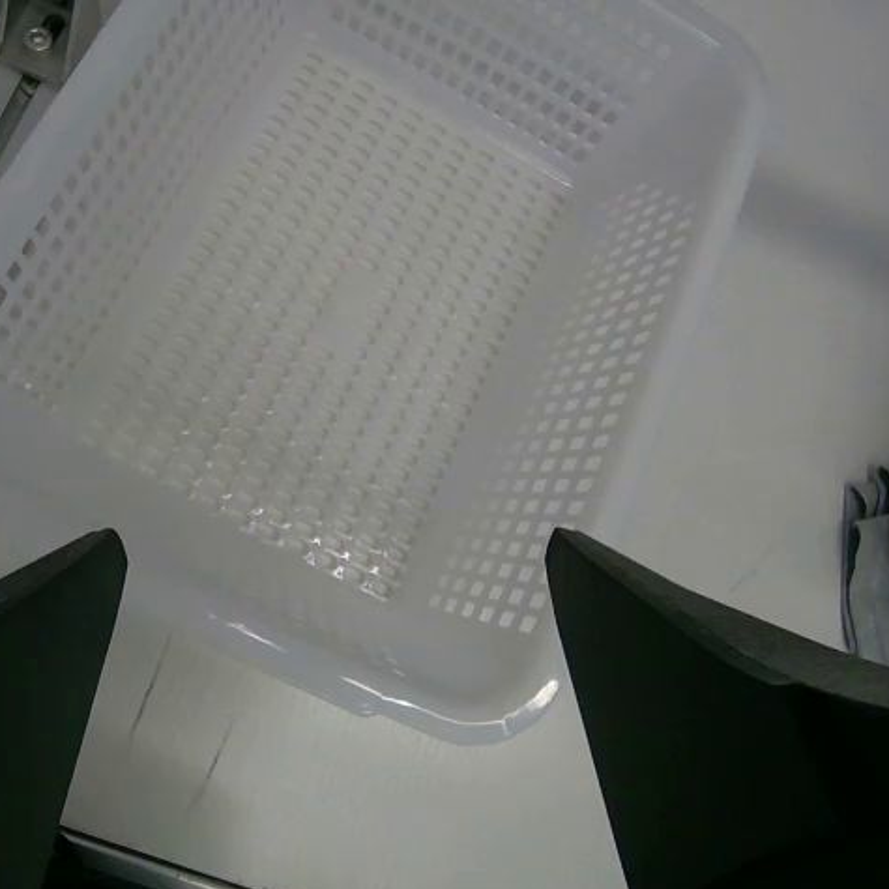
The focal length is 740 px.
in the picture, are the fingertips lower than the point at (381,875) No.
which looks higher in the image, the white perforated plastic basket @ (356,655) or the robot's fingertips The robot's fingertips are higher in the image.
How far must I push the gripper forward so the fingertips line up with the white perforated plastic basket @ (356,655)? 3.4 centimeters forward.
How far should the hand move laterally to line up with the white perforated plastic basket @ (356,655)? I'd say 0.7 centimeters to the right.
